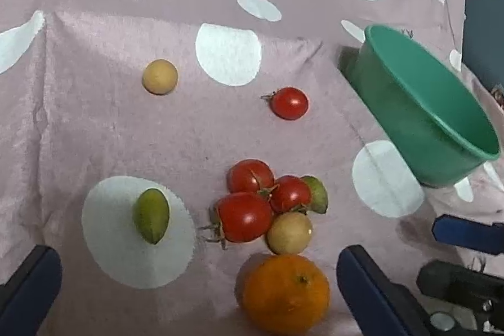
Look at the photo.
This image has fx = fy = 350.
<question>Which is the more distant of the lone tomato and the lone green fruit at (152,216)?</question>
<answer>The lone tomato</answer>
<question>Quick one: depth of the tan fruit at (159,77) in cm? Roughly is fine.</question>
<answer>Roughly 25 centimeters</answer>
<question>Give me the longest visible dimension of the lone green fruit at (152,216). In cm, please. Roughly is fine.</question>
<answer>Roughly 3 centimeters</answer>
<question>To grasp the lone green fruit at (152,216), what opening width is needed in cm? Roughly is fine.</question>
<answer>Roughly 2 centimeters</answer>
<question>Would the lone tomato go between two walls 6.4 centimeters apart?</question>
<answer>Yes</answer>
